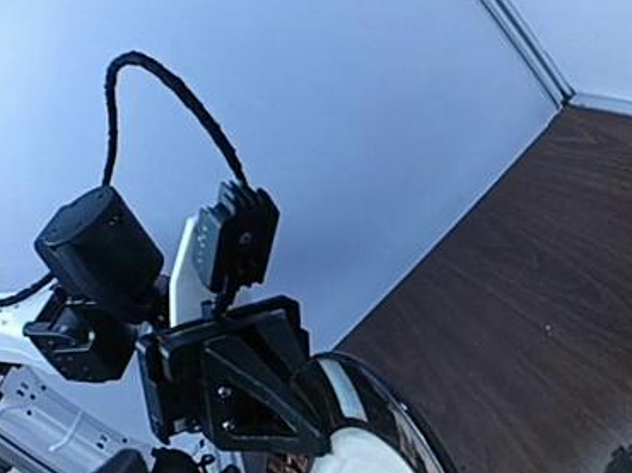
How far away from the viewer does the spot at (169, 373) sit in centimeters?
28.5 centimetres

How far away from the viewer does the spot at (354, 400) sit in centimeters?
22.2 centimetres

How far away from the viewer does the spot at (376, 468) sit in centimeters?
23.3 centimetres

How far away from the viewer does the spot at (146, 86) sit in centimeters?
71.2 centimetres

How far away from the viewer does the spot at (482, 388) sit in centimeters?
56.7 centimetres

How far away from the viewer does the spot at (29, 125) sit in centimeters?
69.2 centimetres

The spot at (380, 74) — depth in centimeters?
77.9 centimetres

Quick check: how far is the spot at (169, 373) from the spot at (380, 74) in centimeters?
59.7 centimetres

